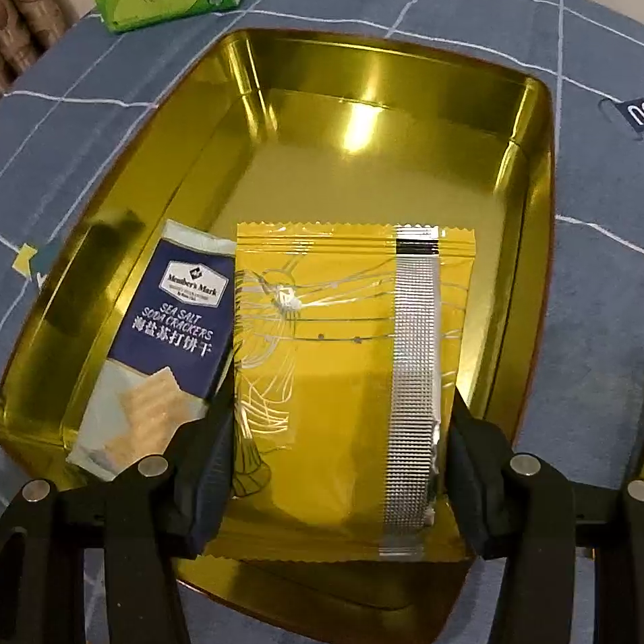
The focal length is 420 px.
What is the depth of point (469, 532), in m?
0.072
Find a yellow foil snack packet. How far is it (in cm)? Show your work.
Location: (348, 318)
Edge pixels: (236, 390), (453, 395)
Span in the image = √((453 − 236)² + (395 − 390)²) = 217 px
True span ≈ 5.6 cm
Depth = focal length × true span ÷ span in the image = 420 × 5.6 ÷ 217 = 10.8 cm
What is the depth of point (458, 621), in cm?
11.6
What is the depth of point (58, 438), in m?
0.146
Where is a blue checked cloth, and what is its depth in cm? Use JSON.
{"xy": [634, 199], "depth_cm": 19.0}
